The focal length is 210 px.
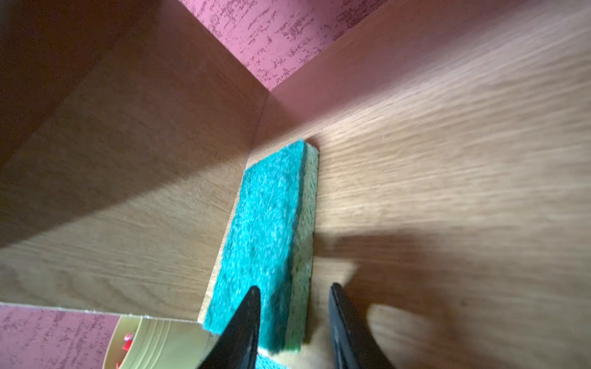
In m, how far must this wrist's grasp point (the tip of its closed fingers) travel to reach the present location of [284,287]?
0.009

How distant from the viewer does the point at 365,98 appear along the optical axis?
0.149 metres

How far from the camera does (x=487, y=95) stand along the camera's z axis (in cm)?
9.5

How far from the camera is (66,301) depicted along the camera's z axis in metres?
0.125

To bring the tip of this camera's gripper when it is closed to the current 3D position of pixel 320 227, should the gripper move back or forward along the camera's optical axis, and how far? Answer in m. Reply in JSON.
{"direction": "forward", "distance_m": 0.030}

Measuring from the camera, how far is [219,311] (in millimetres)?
127

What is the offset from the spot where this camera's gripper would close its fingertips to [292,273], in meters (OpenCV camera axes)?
(0.002, -0.005, 0.012)

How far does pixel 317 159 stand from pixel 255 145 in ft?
0.376

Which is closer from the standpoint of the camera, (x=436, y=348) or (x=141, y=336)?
(x=436, y=348)

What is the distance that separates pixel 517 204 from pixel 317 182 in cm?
9.4

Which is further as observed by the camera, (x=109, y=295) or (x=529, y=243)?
(x=109, y=295)

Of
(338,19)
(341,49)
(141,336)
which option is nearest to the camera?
(341,49)

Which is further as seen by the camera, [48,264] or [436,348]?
[48,264]

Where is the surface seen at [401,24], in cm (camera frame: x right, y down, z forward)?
(8.4, -11.1, 15.9)

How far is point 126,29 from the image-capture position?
0.172 metres

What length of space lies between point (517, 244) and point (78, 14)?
0.907 feet

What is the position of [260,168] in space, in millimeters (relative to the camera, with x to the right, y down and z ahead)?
(-26, -9, 172)

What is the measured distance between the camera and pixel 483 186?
3.18 inches

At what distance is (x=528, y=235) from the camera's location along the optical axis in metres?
0.067

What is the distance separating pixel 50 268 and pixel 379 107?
0.222 meters

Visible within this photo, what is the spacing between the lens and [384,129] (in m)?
0.126

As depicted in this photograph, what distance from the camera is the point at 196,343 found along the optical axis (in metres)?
0.333

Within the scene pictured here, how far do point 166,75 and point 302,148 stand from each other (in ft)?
0.484

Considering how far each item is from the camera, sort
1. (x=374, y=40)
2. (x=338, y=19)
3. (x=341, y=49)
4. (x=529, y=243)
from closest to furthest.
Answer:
(x=529, y=243) → (x=374, y=40) → (x=341, y=49) → (x=338, y=19)

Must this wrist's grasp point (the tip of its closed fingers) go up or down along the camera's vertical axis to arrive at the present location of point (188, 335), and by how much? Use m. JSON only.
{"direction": "down", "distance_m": 0.180}

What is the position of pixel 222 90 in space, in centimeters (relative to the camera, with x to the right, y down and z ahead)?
(-7.6, -9.2, 22.9)

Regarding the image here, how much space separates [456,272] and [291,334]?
2.90 inches
